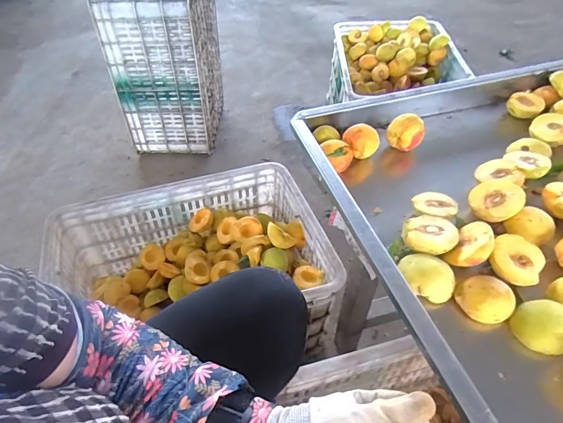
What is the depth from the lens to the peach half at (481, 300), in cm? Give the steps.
Edge pixels: (454, 300), (516, 300)
Actual size across the line of sight ≈ 7.3 cm
Size in pixels = 516 - 454 = 62 px
Focal length ≈ 370 px
Distance = focal length × actual size / size in pixels = 370 × 7.3 / 62 = 43.6 cm
